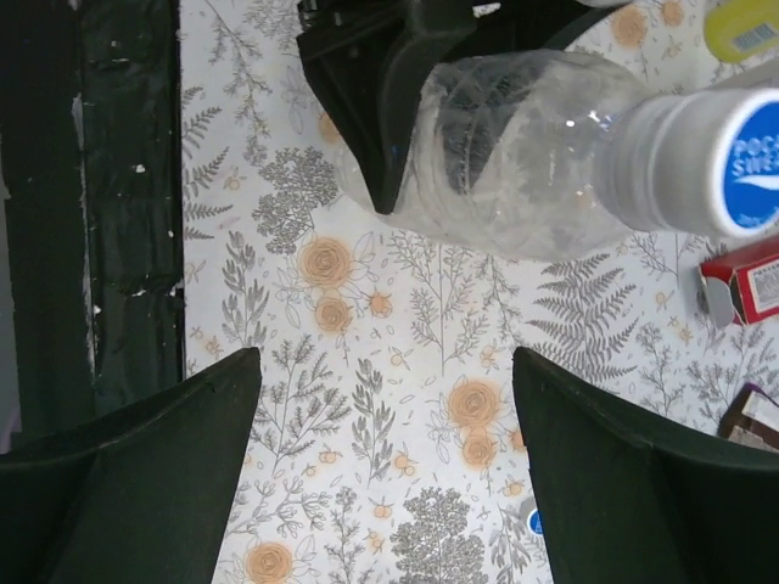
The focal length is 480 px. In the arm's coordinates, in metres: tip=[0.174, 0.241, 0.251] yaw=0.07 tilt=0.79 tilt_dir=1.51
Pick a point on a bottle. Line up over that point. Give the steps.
Bottle: at (536, 159)
Where the gripper would land: (352, 295)
Gap right in the image: about 0.037 m
Gap up in the image: about 0.058 m
Image right, in the arm's axes = (cos(yaw), sin(yaw)) = (cos(0.07), sin(0.07)) = (0.998, 0.070)
Image up, in the arm's axes = (-sin(yaw), cos(yaw)) = (-0.070, 0.998)
Move = gap right * image right + gap up * image up = 0.037 * (0.998, 0.070) + 0.058 * (-0.070, 0.998) = (0.033, 0.060) m
Goal = tip + move = (0.174, 0.241) + (0.033, 0.060) = (0.207, 0.301) m
Length of the move = sqrt(0.033^2 + 0.060^2) = 0.068 m
Already lined up (within 0.02 m)? 0.068 >= 0.02, so no
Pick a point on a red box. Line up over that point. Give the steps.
Red box: at (749, 284)
Where the gripper would land: (352, 295)
Gap right in the image: about 0.314 m
Gap up in the image: about 0.009 m
Image right, in the arm's axes = (cos(yaw), sin(yaw)) = (cos(0.07), sin(0.07)) = (0.998, 0.070)
Image up, in the arm's axes = (-sin(yaw), cos(yaw)) = (-0.070, 0.998)
Move = gap right * image right + gap up * image up = 0.314 * (0.998, 0.070) + 0.009 * (-0.070, 0.998) = (0.313, 0.031) m
Goal = tip + move = (0.174, 0.241) + (0.313, 0.031) = (0.487, 0.272) m
Length of the move = sqrt(0.313^2 + 0.031^2) = 0.315 m
Already lined up (within 0.02 m)? 0.315 >= 0.02, so no
